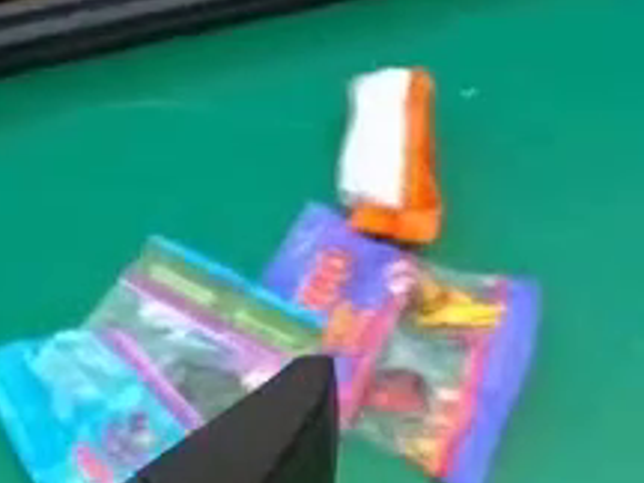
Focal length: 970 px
Q: The surface at (x=630, y=108) is further than the surface at (x=237, y=347) by how much, in millimetres? Number only.
A: 81
Q: Estimate how far from the lens the surface at (x=502, y=168) is. I need it in millimetres. Number only.
A: 371
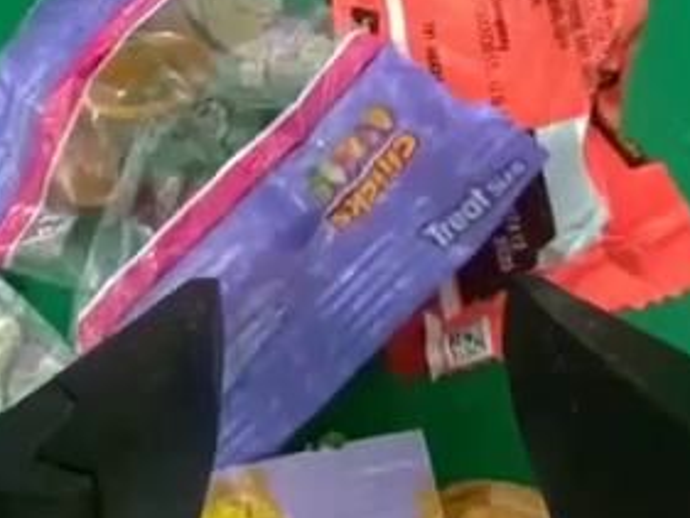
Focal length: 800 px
Q: The surface at (x=678, y=241) is further than the surface at (x=568, y=401) by how much, in millimetres? Number only.
A: 41
Q: Estimate how far from the lens the surface at (x=229, y=141) is. I need it in millimetres. Number only.
A: 120
